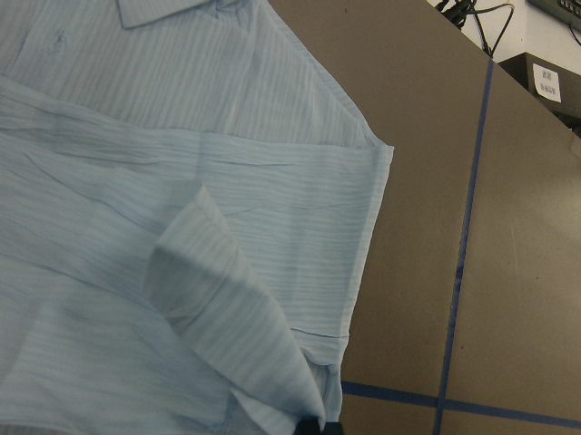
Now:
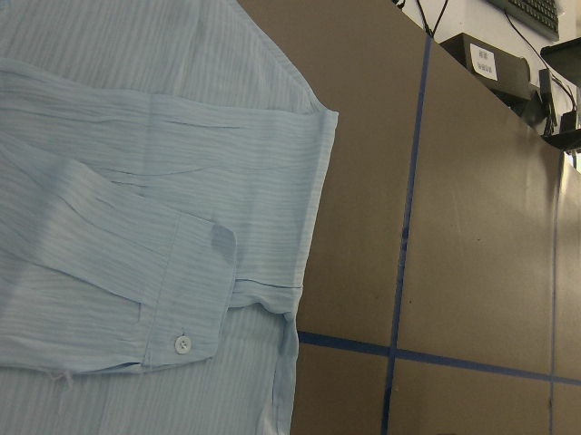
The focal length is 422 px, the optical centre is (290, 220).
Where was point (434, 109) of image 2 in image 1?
[494, 138]
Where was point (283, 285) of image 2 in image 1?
[328, 335]
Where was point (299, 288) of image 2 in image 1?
[345, 337]
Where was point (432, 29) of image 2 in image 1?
[491, 47]
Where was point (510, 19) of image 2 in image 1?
[575, 34]
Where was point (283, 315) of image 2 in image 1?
[327, 367]
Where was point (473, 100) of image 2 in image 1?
[536, 126]
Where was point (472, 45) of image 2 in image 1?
[535, 65]
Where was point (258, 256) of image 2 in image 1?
[304, 303]
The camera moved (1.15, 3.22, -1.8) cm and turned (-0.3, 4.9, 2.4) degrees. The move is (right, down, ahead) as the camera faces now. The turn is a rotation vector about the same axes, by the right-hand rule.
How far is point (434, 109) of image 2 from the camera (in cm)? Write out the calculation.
In image 1: (494, 138)
Lens distortion: small
Corrected for the turn = (494, 138) rotated by (0.3, -4.9, -2.4) degrees = (448, 131)
Shift in y = 131 - 109 = 22 px
Pixels from centre = 131 - 220 = -89 px
Depth = (focal length × move down - pixels from centre × move ahead) / shift = (422 × 3.22 - (-89) × (-1.8)) / 22 = (1358.84 - 160.2) / 22 = 1198.64 / 22 = 54.5 cm
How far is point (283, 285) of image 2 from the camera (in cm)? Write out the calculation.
In image 1: (328, 335)
Lens distortion: small
Corrected for the turn = (328, 335) rotated by (0.3, -4.9, -2.4) degrees = (296, 331)
Shift in y = 331 - 285 = 46 px
Pixels from centre = 331 - 220 = 111 px
Depth = (focal length × move down - pixels from centre × move ahead) / shift = (422 × 3.22 - 111 × (-1.8)) / 46 = (1358.84 - (-199.8)) / 46 = 1558.64 / 46 = 33.9 cm
